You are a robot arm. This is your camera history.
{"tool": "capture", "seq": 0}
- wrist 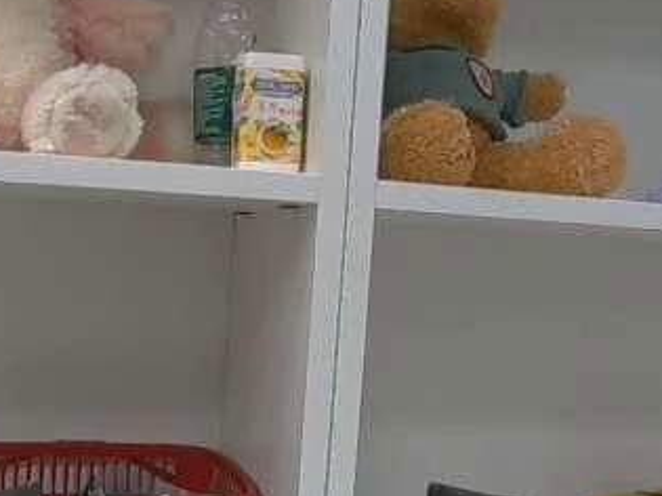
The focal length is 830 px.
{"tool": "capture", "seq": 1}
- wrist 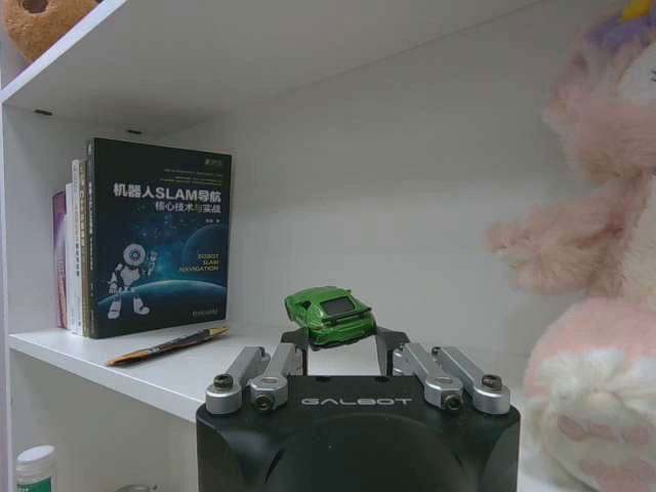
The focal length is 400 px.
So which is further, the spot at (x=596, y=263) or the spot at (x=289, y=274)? the spot at (x=289, y=274)
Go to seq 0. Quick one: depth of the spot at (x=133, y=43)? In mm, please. approximately 603mm
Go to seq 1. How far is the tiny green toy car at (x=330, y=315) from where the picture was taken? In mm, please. approximately 214mm
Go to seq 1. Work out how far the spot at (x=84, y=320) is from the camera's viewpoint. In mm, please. approximately 529mm
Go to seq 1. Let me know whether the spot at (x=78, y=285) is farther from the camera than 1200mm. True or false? false
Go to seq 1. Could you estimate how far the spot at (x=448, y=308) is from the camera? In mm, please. approximately 414mm
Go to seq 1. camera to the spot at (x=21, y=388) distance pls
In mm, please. approximately 575mm
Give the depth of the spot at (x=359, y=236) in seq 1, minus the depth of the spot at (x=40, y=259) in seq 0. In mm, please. -212mm
